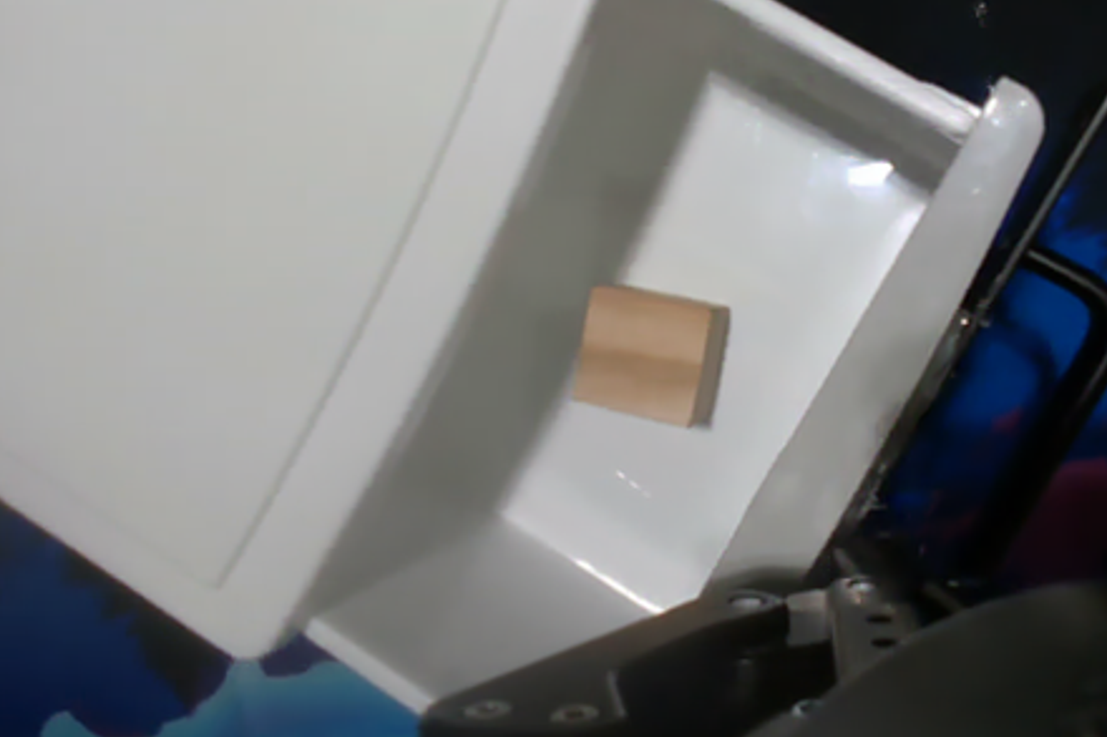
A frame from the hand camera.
1. How much jaw opening does the small wooden block at (655,333) require? No need to be exact. Say it as you would aloud.
three centimetres
2. What depth does the camera see the small wooden block at (655,333) at? No need to be exact. Say it as you would aloud.
twenty-seven centimetres
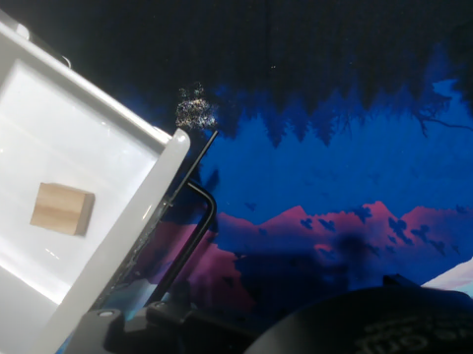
3. What depth does the camera see the small wooden block at (62,209) at? No need to be exact. Say it as you would aloud.
thirty centimetres
